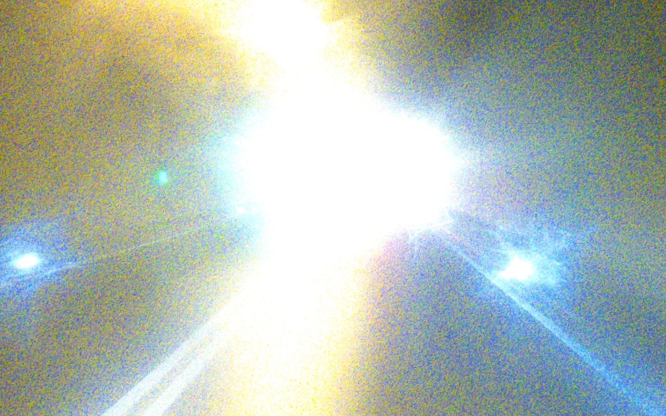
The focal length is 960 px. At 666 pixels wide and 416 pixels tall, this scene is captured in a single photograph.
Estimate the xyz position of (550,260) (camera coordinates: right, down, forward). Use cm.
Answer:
(412, 95, 1806)

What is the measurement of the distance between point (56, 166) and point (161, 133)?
980 centimetres

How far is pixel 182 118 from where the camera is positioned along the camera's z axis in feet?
110

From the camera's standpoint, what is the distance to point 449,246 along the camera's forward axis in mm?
23974

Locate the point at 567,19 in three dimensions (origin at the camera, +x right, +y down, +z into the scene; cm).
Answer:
(399, -306, 1607)

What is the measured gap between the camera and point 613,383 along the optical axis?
25.0 ft

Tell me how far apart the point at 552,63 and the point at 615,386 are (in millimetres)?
11630

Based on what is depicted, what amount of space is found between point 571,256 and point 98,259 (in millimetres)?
8823

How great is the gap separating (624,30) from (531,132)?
897cm

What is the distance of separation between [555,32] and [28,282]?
9833 millimetres

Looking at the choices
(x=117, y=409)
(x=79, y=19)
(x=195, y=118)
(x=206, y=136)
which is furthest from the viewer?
(x=206, y=136)

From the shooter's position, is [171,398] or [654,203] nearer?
[171,398]

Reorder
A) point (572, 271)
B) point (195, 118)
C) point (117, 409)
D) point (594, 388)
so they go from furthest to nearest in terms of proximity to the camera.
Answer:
point (195, 118), point (572, 271), point (594, 388), point (117, 409)

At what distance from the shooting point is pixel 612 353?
835 centimetres

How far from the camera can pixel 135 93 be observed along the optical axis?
26.8 m

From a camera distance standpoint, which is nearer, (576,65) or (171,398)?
(171,398)

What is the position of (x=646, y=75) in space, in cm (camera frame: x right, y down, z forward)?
(416, -167, 1247)

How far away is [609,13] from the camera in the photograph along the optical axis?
13.5 metres

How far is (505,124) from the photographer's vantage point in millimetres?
26001

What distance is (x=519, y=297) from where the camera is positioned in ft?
43.4

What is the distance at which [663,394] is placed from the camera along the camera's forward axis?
686 centimetres

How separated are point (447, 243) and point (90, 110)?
955 centimetres
